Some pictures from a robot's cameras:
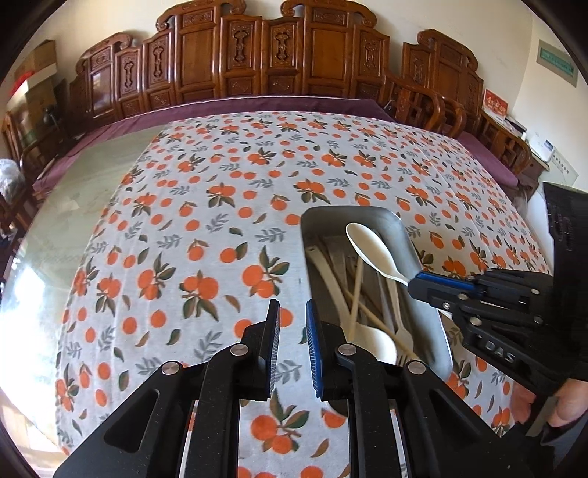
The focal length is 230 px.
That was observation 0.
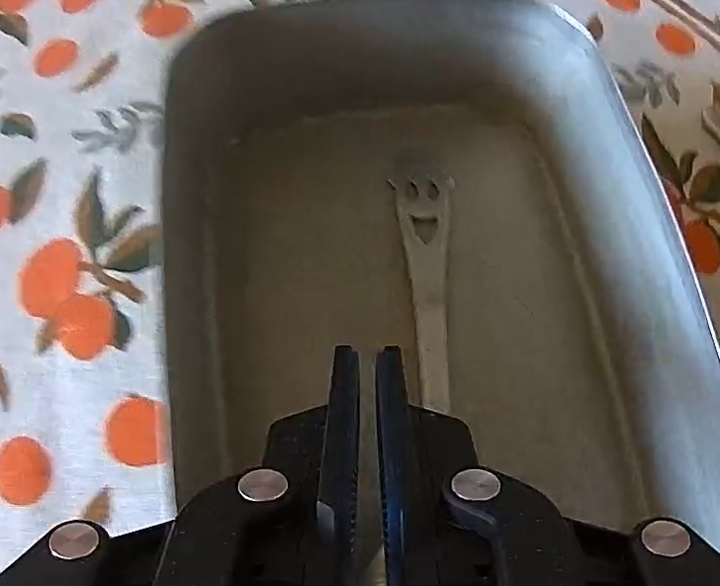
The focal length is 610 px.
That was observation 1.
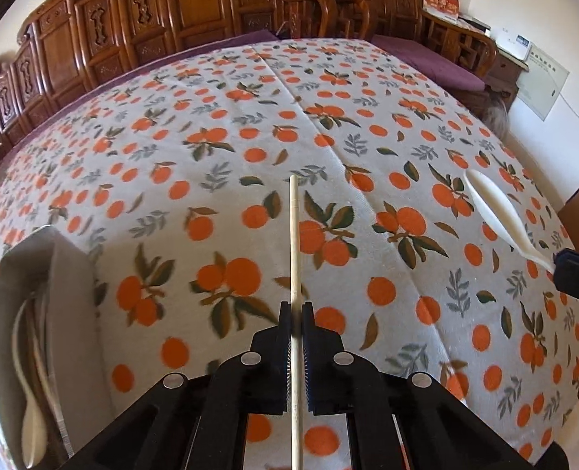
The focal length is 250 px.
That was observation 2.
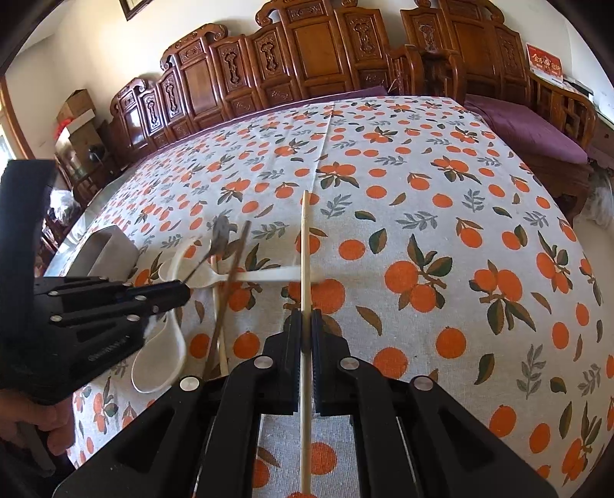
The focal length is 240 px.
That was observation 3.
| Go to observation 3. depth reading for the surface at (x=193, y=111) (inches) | 44.3 |
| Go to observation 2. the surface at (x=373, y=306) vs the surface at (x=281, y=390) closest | surface at (x=281, y=390) |
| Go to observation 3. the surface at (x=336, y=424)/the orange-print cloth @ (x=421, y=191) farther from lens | orange-print cloth @ (x=421, y=191) |
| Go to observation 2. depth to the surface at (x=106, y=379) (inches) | 4.7 |
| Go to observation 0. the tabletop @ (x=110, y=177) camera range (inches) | 14.4 |
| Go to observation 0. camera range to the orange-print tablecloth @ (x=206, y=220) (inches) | 11.7 |
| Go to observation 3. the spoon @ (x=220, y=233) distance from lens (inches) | 9.3 |
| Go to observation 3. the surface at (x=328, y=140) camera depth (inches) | 12.8 |
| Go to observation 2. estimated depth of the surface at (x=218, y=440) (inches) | 1.7 |
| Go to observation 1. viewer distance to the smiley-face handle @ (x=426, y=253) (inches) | 7.2 |
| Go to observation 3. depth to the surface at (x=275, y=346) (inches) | 3.6 |
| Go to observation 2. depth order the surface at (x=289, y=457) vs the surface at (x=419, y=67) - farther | surface at (x=419, y=67) |
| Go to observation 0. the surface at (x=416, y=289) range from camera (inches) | 6.2 |
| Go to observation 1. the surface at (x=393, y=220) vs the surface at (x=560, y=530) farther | surface at (x=393, y=220) |
